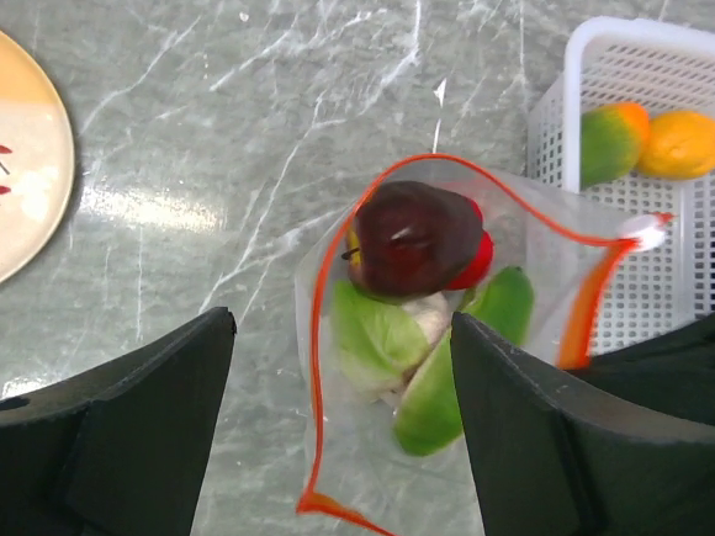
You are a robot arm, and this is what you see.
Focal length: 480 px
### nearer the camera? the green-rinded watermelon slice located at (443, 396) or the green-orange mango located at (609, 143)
green-rinded watermelon slice

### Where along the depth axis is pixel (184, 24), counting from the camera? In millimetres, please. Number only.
369

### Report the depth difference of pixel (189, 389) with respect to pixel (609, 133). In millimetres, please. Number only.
-287

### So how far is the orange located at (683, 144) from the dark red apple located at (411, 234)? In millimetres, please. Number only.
324

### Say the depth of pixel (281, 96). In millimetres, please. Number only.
389

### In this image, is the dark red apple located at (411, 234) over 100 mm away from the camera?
Yes

